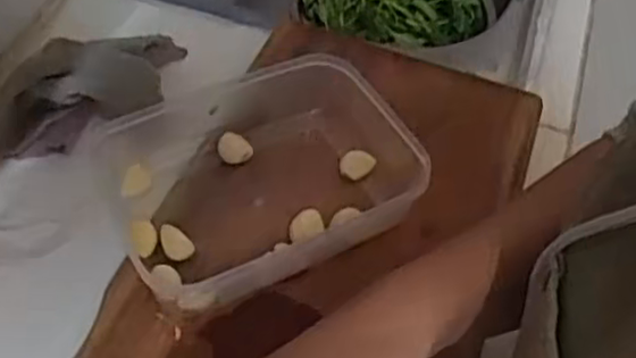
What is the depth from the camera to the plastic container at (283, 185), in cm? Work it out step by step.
Opposite edges: (128, 256), (416, 138)
True size across the view ≈ 20.7 cm
Size in pixels = √((416 − 128)² + (256 − 138)²) = 311 px
Focal length ≈ 770 px
Depth = focal length × true size ÷ size in pixels = 770 × 20.7 ÷ 311 = 51.3 cm
